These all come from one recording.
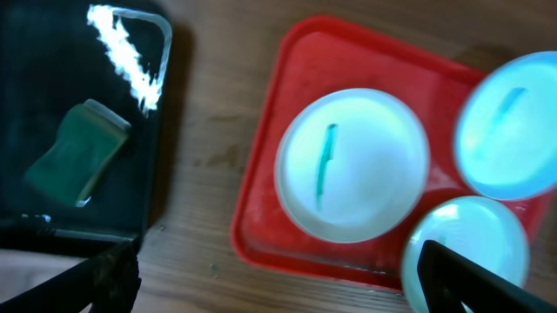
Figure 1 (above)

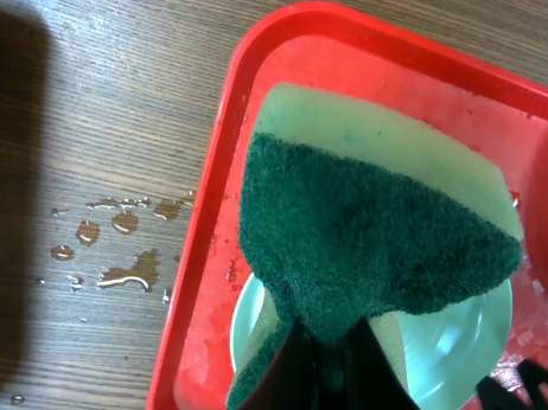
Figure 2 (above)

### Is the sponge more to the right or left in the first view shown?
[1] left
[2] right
[1] left

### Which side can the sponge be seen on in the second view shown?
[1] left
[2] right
[2] right

